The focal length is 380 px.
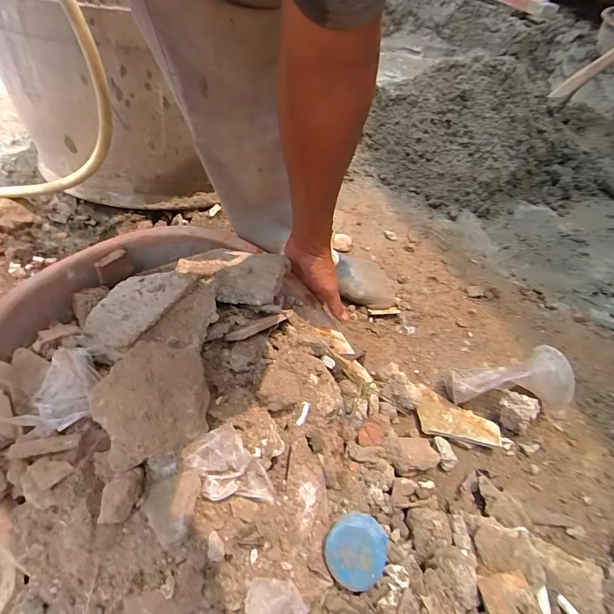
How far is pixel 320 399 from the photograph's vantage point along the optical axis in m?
0.455

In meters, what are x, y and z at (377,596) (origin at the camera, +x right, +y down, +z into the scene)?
(0.061, 0.249, 0.323)

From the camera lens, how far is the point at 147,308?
0.418 metres

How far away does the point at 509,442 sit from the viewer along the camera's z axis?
48.4 cm

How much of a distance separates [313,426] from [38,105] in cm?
69.7

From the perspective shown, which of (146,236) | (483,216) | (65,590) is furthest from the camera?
(483,216)

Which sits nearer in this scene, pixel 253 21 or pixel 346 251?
pixel 253 21

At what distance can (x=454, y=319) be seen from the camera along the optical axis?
650mm

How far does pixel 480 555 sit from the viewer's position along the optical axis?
355 millimetres

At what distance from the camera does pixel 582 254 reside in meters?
1.027

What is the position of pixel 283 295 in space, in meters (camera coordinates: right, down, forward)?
(-0.037, -0.018, 0.588)

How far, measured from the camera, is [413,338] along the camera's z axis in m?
0.619

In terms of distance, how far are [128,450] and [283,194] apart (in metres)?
0.386

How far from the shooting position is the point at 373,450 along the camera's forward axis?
454 millimetres

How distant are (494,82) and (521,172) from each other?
25.1 cm

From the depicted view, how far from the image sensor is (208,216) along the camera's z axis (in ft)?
2.574

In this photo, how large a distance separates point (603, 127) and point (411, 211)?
2.731 feet

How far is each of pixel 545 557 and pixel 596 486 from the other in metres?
0.141

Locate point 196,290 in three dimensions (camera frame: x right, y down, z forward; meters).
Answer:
(-0.134, -0.020, 0.454)

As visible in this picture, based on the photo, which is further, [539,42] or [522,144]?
[539,42]

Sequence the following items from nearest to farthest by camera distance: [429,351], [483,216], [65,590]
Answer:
[65,590] < [429,351] < [483,216]

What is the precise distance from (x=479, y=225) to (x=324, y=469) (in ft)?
2.542

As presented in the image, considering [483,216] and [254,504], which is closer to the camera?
[254,504]
